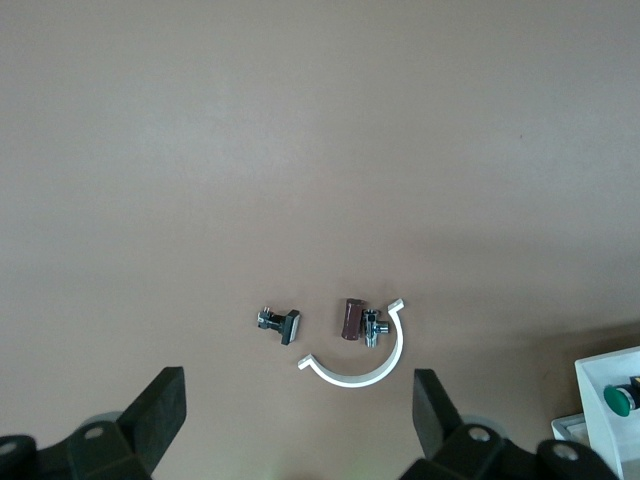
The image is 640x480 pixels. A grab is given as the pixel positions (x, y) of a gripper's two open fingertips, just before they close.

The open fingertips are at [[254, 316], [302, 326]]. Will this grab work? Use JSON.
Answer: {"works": true}

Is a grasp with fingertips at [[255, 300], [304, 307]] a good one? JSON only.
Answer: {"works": false, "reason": "misses"}

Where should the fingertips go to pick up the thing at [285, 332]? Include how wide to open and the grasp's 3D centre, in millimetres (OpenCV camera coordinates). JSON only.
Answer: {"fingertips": [[256, 325], [303, 326]], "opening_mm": 78, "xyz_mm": [-71, 133, 635]}

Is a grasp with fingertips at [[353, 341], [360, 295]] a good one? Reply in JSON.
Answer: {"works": true}

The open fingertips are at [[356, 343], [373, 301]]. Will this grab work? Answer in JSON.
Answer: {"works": true}

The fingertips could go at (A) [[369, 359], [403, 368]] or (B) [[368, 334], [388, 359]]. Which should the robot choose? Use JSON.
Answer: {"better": "A", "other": "finger_hits_object"}

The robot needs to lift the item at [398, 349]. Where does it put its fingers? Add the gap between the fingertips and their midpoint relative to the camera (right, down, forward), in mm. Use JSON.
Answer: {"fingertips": [[364, 360], [401, 374]], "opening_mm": 66, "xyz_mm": [99, 202, 637]}

